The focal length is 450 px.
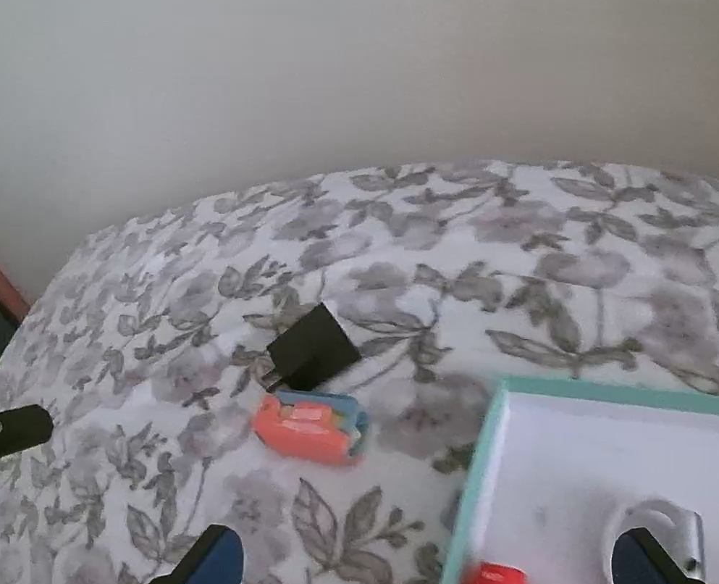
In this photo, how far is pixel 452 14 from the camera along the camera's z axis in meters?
0.379

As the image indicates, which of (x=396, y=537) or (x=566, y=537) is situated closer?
(x=566, y=537)

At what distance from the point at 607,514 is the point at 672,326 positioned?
13.1 centimetres

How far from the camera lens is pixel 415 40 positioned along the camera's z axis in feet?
1.355

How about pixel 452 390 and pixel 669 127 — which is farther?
pixel 669 127

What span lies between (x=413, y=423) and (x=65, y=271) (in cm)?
77.0

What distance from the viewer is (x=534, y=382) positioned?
213 mm

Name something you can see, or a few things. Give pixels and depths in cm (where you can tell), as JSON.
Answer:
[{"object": "teal-rimmed white tray", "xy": [560, 467], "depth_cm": 20.0}, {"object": "white watch", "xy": [662, 525]}, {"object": "black plug adapter", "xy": [310, 347], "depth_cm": 29.0}]

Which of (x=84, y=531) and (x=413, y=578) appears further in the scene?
(x=84, y=531)

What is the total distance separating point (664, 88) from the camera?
13.08 inches

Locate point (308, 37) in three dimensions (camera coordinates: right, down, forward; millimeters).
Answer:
(-66, -294, 448)

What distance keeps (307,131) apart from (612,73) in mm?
350

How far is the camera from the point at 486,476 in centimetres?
20.2

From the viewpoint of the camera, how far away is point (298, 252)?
1.394 ft

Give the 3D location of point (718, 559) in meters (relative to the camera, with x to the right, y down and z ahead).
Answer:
(0.171, 0.118, 0.131)

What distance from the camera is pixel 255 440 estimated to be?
286 millimetres

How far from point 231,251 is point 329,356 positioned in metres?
0.243

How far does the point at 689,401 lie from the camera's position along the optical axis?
0.175m
